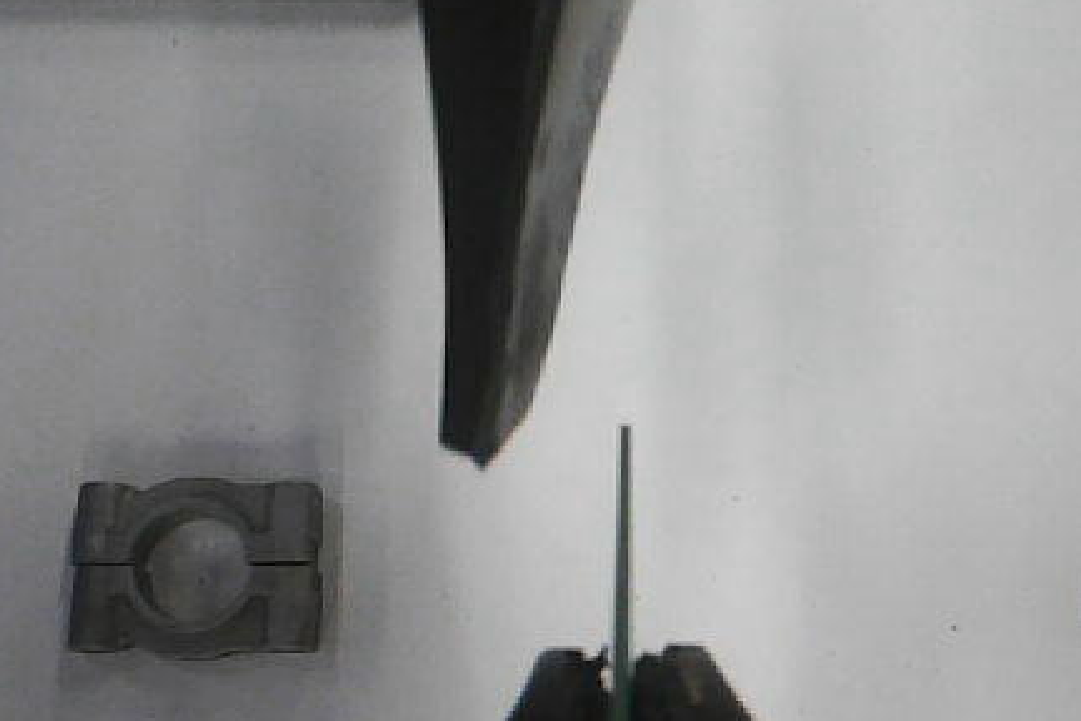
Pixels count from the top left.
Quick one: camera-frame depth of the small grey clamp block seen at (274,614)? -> 27.0 cm.
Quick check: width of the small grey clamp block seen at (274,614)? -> 5.3 cm.
